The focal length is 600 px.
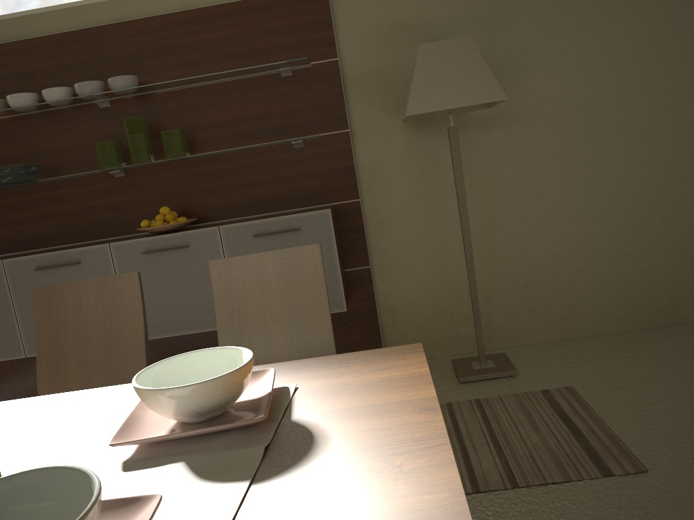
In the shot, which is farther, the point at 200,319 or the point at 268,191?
the point at 268,191

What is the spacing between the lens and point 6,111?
331cm

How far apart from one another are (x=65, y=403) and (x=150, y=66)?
255cm

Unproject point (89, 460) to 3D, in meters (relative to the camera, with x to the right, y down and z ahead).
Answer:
(-0.46, 0.36, 1.08)

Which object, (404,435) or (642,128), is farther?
(642,128)

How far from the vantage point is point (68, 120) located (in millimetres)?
3535

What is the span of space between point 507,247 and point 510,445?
1.41 m

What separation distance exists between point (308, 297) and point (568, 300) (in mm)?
2288

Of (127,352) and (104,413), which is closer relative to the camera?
(104,413)

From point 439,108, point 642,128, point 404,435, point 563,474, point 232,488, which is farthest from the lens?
point 642,128

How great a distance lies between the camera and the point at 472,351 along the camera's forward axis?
370cm

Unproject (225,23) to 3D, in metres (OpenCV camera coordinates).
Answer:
(-0.69, -1.34, 3.41)

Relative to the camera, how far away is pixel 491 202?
3.55 m

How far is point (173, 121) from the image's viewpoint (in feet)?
11.5

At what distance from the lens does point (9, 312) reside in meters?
3.37

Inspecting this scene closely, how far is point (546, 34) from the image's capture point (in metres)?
3.39

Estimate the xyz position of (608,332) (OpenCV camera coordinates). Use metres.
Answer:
(1.59, 0.44, 3.64)

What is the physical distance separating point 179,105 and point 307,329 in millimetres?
2165

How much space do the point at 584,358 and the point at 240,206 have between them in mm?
2147

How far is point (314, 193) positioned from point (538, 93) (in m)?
1.41

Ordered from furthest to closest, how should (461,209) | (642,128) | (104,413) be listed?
(642,128), (461,209), (104,413)

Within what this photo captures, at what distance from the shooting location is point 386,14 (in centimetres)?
341

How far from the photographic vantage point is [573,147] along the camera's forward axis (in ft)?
11.4
